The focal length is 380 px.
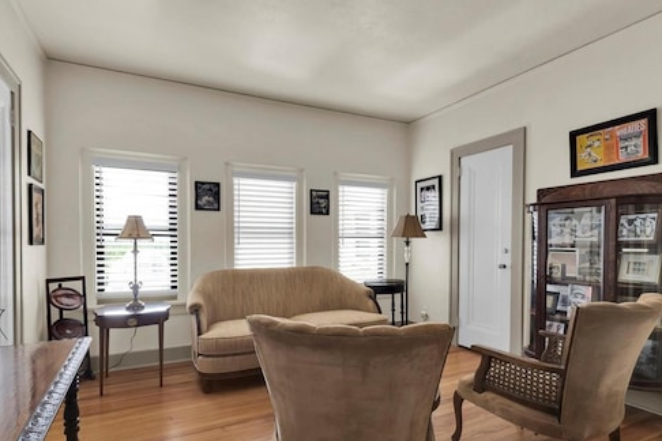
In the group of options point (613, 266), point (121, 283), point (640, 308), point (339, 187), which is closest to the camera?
point (640, 308)

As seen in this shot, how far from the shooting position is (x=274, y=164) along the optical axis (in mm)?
4319

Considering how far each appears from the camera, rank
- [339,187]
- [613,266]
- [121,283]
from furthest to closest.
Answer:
[339,187]
[121,283]
[613,266]

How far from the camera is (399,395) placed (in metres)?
1.26

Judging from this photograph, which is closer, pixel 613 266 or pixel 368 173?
pixel 613 266

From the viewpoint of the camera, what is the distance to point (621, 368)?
181 cm

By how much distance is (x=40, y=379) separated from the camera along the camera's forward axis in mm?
1114

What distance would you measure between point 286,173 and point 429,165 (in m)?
1.81

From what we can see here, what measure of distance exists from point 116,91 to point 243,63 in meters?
1.26

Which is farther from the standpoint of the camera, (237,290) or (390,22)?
(237,290)

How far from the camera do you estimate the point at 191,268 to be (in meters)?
3.84

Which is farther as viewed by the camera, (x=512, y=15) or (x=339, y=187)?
(x=339, y=187)

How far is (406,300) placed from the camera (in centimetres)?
505

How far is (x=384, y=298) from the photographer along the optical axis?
16.9 ft

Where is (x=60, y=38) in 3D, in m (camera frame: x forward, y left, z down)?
(3.05, 2.14, -1.43)

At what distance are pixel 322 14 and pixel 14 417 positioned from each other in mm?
2776

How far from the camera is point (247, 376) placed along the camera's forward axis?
322 centimetres

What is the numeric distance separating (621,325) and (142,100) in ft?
13.3

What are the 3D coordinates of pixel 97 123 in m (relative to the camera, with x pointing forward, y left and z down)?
(3.52, 2.16, -0.89)

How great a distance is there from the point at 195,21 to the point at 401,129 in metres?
3.06

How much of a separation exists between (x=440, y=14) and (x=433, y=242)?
8.75 ft

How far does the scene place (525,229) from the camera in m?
3.68

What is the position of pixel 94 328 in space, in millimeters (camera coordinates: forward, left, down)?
(3459, 2235, 1029)
